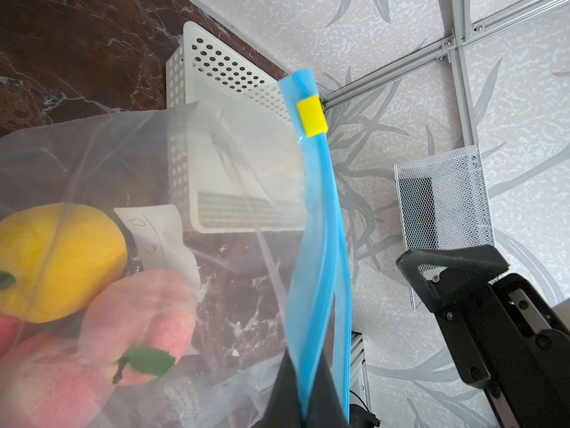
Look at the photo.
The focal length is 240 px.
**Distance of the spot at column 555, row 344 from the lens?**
12.5 cm

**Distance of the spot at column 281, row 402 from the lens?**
6.5 cm

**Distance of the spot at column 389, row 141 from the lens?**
70.3 cm

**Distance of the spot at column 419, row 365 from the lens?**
65.2 cm

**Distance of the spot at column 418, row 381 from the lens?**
65.4 cm

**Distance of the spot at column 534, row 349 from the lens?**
13.2 cm

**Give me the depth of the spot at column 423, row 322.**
64.5 cm

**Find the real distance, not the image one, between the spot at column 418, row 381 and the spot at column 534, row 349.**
68.0 cm

